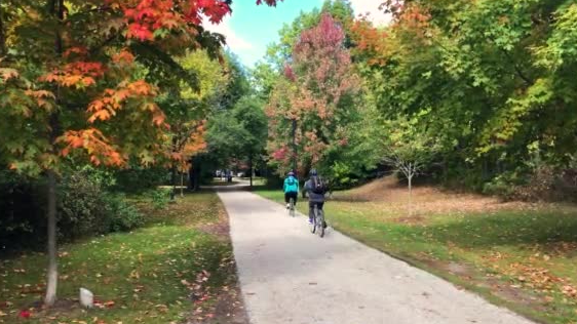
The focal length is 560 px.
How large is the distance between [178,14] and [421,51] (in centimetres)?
730

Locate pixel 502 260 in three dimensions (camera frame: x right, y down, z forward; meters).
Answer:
(4.13, 1.91, 10.91)

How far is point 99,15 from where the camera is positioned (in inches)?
275

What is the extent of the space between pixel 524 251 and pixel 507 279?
3.56m

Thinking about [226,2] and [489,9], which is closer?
[226,2]

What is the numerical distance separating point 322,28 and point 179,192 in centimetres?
2071

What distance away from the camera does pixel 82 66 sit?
6.43 meters

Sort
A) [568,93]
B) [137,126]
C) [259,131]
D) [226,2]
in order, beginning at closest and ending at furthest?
1. [137,126]
2. [226,2]
3. [568,93]
4. [259,131]

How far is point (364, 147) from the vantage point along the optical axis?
28782mm

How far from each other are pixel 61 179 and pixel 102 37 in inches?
265

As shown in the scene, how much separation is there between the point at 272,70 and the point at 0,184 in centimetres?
5825

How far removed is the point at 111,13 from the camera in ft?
22.7

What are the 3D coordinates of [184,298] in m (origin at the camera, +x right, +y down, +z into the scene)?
(-1.45, 1.91, 7.83)

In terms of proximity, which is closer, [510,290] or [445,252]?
[510,290]

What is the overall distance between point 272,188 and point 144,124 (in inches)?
1777

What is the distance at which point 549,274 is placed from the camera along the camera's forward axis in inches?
371

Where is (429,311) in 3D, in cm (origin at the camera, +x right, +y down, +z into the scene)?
(169, 179, 675)

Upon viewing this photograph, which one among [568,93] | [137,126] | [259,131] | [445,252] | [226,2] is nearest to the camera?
[137,126]

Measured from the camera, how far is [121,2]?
6.65 meters

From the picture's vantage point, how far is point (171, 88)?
8148 millimetres

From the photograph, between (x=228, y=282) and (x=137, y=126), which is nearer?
(x=137, y=126)

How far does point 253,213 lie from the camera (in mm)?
21921

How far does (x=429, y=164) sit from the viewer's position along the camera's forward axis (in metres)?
35.1
